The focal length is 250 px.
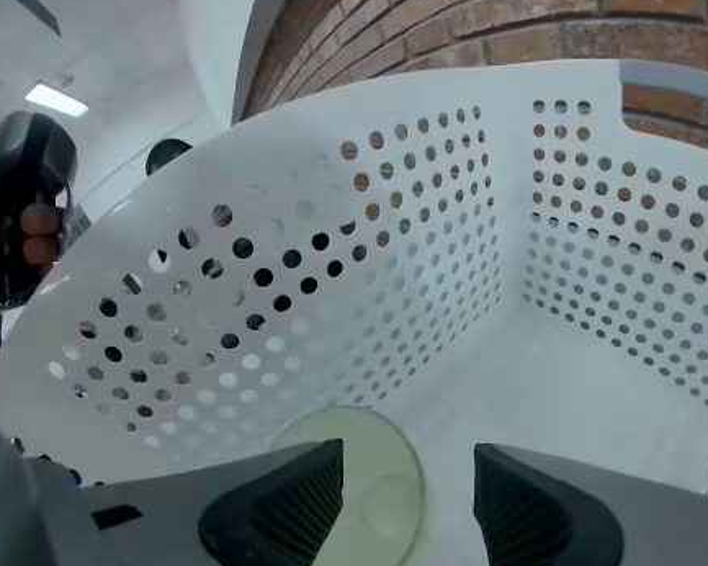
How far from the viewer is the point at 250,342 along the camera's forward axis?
123mm

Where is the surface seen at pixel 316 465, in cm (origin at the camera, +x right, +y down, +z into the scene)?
(-1.5, 6.1, 7.1)

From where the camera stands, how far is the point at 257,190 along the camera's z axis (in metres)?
0.105

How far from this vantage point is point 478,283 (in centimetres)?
18.5

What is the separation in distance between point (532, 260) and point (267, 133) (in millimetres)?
199

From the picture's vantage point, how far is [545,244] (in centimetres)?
15.4

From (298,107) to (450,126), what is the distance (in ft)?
0.282

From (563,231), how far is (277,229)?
0.181m

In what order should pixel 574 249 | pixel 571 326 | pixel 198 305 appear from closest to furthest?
pixel 198 305
pixel 574 249
pixel 571 326

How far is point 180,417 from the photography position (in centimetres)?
11.4

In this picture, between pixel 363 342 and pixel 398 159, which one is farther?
pixel 363 342

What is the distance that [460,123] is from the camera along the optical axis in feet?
0.432

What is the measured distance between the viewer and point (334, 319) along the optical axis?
0.141 meters

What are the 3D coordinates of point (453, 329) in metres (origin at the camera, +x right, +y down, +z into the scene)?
(0.083, 0.038, 0.192)

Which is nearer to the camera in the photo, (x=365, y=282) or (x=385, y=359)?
(x=365, y=282)

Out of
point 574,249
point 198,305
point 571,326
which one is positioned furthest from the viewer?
point 571,326

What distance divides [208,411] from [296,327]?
0.229ft

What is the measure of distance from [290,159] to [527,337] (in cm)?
22.0

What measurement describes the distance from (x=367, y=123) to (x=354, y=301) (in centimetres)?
9.3

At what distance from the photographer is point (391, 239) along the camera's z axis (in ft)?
0.460

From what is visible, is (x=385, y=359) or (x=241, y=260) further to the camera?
(x=385, y=359)

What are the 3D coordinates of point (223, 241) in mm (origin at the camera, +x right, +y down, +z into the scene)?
(-56, -19, 104)

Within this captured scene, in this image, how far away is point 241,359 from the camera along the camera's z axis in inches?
4.83
